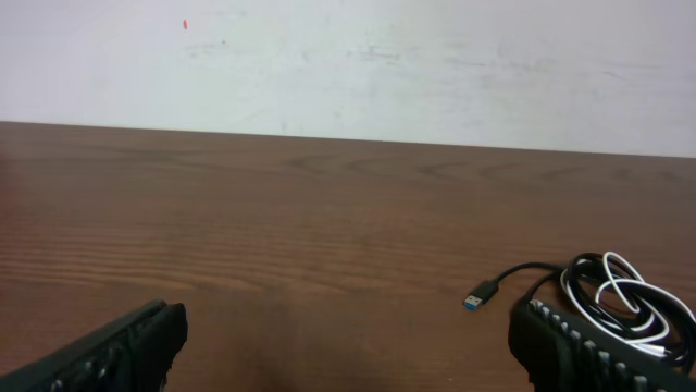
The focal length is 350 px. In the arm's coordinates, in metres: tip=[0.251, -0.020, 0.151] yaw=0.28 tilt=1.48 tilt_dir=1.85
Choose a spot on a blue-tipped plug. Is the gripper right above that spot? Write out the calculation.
Blue-tipped plug: pixel (480, 295)
Going straight down, the gripper lands: below the picture
Error right in the picture: about 0.132 m
Error up in the picture: about 0.166 m
Picture right, in the arm's axes = (cos(yaw), sin(yaw)) = (cos(0.28), sin(0.28)) = (0.961, 0.276)
Picture up, in the arm's axes = (-sin(yaw), cos(yaw)) = (-0.276, 0.961)
Move = error right * picture right + error up * picture up = 0.132 * (0.961, 0.276) + 0.166 * (-0.276, 0.961) = (0.081, 0.196) m
Goal = tip + move = (0.251, -0.020) + (0.081, 0.196) = (0.332, 0.176) m
Length of the move = sqrt(0.081^2 + 0.196^2) = 0.212 m
Lined up (within 0.02 m)? 0.212 >= 0.02, so no
